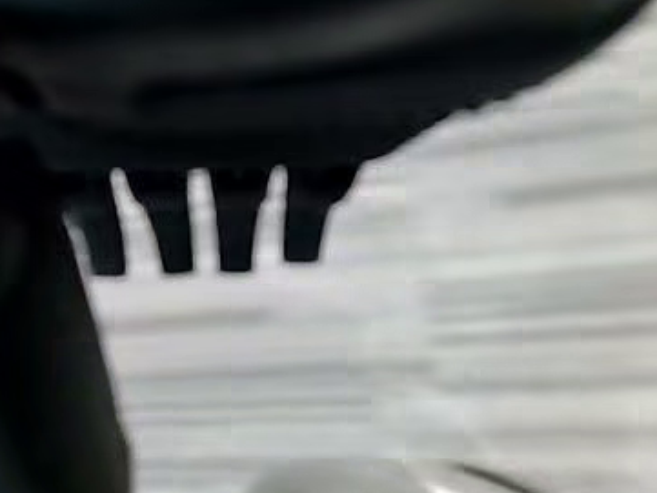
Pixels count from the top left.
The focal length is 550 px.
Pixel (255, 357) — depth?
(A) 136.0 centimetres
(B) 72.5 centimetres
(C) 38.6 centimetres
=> B
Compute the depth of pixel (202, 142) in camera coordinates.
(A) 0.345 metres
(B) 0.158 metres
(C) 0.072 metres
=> C
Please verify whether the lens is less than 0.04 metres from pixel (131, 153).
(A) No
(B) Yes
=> A
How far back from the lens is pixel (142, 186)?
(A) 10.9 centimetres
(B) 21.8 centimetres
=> A
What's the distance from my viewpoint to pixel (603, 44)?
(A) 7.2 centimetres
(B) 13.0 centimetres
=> A
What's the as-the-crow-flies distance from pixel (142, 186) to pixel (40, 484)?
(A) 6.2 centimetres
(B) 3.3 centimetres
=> A
